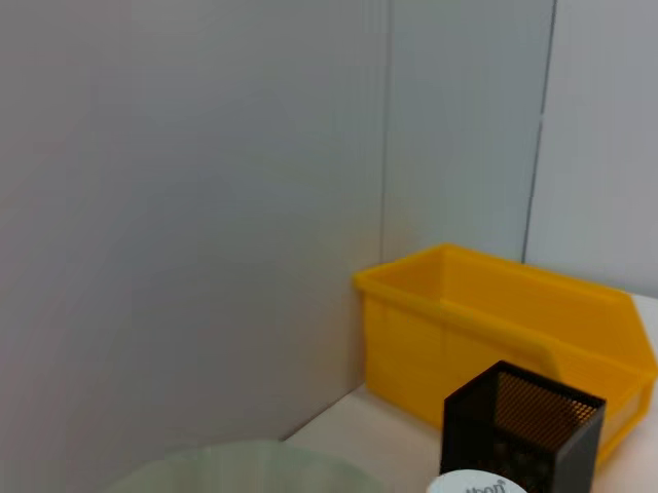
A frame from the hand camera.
I'd like the distance from the camera to pixel x=476, y=260.
0.612 meters
By how much does the camera's distance to pixel x=548, y=281 exceed its distance to pixel x=191, y=319?
0.150 meters
the camera and pixel x=415, y=335 less than 0.2 meters apart? Write 1 for yes and 0 for no.
0
how far away is pixel x=585, y=361 from the camera in this shot
0.544 meters
Would pixel x=250, y=272 be more than 0.22 meters from the camera in this shot? Write 1 for yes and 0 for no.
1
What distance separates pixel x=130, y=112 from the camera?
0.342 meters
Please determine how far apart pixel x=130, y=112 and pixel x=250, y=272 are.
0.148 meters
